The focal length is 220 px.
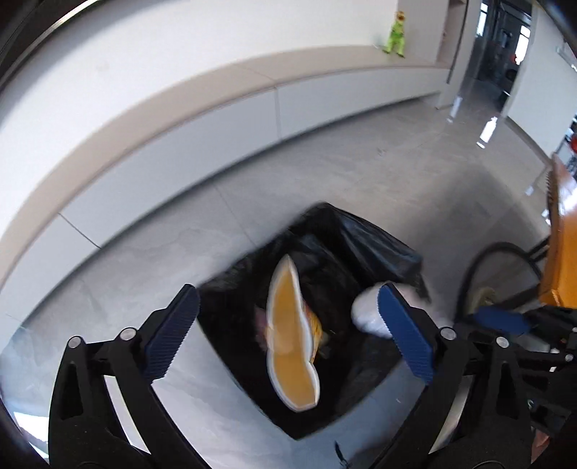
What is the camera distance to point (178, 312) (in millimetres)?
80

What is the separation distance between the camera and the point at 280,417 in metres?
0.274

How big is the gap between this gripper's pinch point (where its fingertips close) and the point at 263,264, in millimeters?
292

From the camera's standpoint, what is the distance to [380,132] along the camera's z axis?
0.878m

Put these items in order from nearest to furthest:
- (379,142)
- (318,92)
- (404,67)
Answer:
(318,92) → (404,67) → (379,142)

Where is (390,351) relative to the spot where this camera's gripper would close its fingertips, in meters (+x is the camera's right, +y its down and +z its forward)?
(0.162, 0.158, 0.166)

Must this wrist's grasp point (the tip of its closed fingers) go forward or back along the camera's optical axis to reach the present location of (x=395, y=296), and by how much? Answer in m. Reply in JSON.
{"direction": "back", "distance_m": 0.039}

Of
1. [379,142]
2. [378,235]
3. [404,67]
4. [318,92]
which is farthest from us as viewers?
[379,142]

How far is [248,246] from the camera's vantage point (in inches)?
23.89

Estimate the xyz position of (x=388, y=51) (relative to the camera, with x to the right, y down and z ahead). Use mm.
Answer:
(424, -779, 656)

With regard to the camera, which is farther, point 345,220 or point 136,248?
point 136,248

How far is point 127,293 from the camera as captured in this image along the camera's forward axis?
1.718 feet

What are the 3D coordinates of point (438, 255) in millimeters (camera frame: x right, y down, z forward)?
(456, 71, 574)

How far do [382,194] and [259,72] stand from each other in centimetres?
53.1

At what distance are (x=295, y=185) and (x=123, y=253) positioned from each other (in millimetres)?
629

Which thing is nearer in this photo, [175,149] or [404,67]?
[175,149]

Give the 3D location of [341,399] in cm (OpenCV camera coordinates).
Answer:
(7.8, 25.6, 26.2)

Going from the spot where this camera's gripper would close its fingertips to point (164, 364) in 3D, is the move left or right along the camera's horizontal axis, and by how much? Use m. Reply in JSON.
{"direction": "left", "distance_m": 0.047}

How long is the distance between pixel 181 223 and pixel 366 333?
1.977 ft

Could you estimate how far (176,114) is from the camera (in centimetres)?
37.5

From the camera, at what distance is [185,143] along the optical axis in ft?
1.348

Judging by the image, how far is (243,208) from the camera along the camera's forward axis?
674 mm

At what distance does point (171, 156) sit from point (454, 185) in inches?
38.49

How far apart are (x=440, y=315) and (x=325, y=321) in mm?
347

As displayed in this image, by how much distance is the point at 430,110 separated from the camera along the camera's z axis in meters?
1.047

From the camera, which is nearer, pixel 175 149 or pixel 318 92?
pixel 175 149

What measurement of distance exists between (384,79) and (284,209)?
59.3cm
